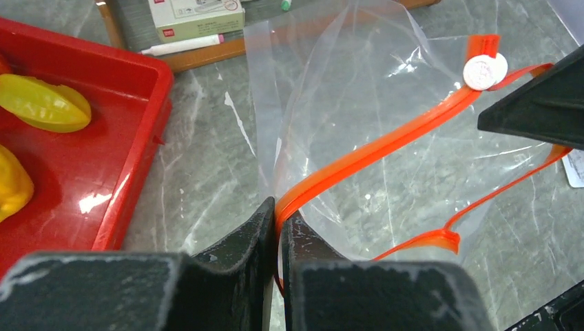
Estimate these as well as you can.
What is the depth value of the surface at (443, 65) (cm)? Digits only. 46.0
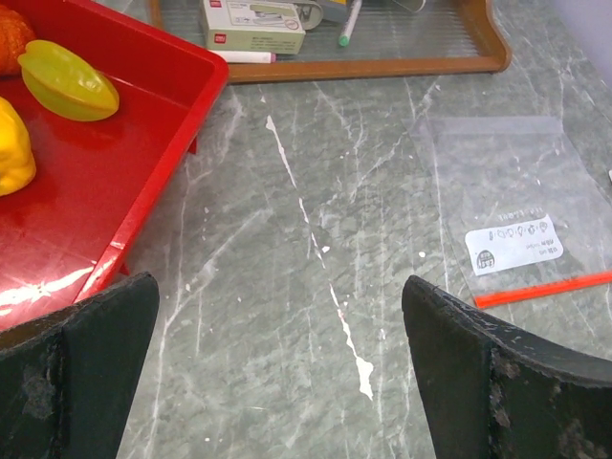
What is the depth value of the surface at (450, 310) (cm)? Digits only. 10.6
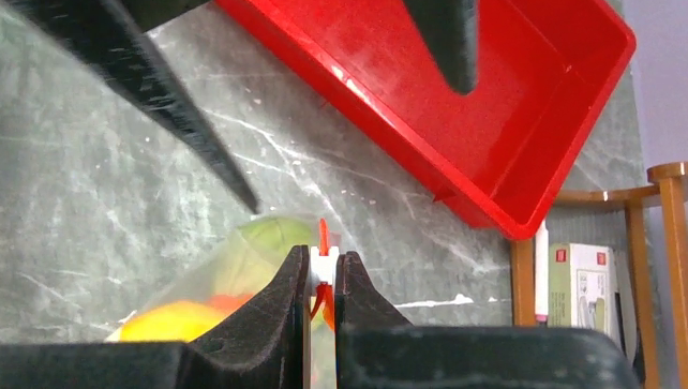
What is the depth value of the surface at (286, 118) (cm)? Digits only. 43.9
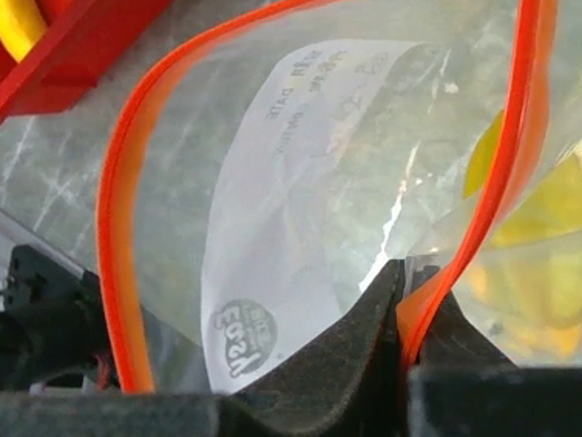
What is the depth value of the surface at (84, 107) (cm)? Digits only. 58.7
